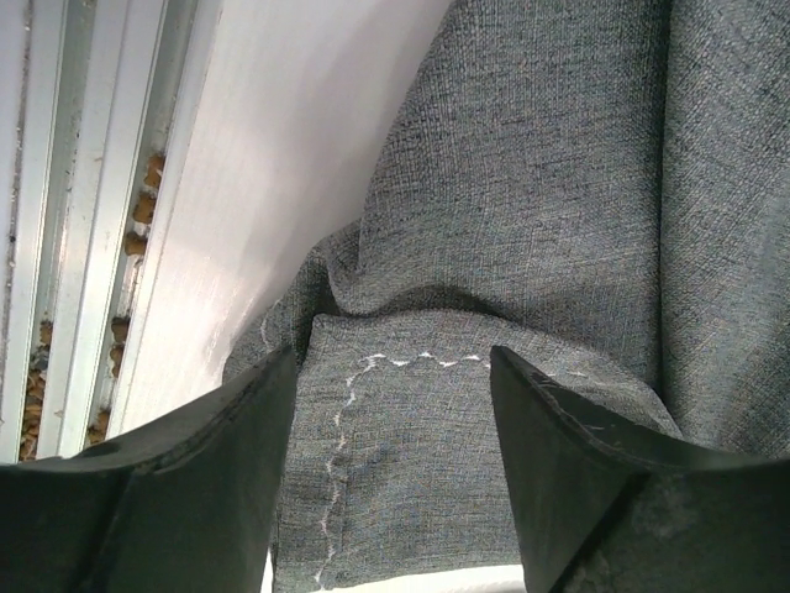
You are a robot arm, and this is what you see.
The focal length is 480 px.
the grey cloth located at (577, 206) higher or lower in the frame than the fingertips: higher
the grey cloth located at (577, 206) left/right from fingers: right by 5.5 centimeters
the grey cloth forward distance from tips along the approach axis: 2.9 centimeters
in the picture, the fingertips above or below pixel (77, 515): above
